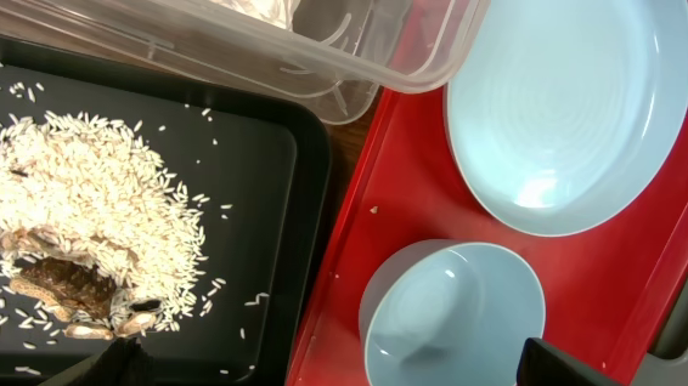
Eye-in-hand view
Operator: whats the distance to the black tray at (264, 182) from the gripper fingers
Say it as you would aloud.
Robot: fifteen centimetres
